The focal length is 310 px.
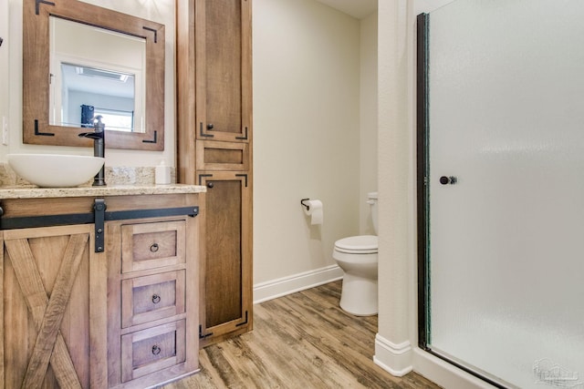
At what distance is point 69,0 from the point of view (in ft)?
5.55

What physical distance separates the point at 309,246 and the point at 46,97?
85.3 inches

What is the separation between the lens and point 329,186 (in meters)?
3.03

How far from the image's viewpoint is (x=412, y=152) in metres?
1.63

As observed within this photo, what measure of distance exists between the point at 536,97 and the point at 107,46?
2.20m

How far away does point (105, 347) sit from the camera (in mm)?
1365

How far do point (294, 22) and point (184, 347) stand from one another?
2.63 metres

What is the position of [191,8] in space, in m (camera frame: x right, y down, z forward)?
(-0.57, -1.06, 1.77)

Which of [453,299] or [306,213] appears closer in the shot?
[453,299]

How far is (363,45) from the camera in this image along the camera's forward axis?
320cm

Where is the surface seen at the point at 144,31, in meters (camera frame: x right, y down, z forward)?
(-0.91, -1.00, 1.91)

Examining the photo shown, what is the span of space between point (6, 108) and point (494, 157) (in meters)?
2.34

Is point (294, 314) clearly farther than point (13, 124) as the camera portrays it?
Yes

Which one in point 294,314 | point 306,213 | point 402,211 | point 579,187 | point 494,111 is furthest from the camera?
point 306,213

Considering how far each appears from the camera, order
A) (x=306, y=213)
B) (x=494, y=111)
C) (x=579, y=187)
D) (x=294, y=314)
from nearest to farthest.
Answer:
(x=579, y=187), (x=494, y=111), (x=294, y=314), (x=306, y=213)

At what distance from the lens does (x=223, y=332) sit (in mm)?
1918

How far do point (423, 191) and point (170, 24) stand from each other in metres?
1.87

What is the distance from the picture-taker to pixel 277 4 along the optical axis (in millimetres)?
2615

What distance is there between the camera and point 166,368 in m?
1.54

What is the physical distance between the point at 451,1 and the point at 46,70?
2.13 meters

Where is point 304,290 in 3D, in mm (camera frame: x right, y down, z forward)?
(111, 865, 2807)

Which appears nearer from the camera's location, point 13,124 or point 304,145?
point 13,124

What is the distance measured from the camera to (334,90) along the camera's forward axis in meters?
3.04
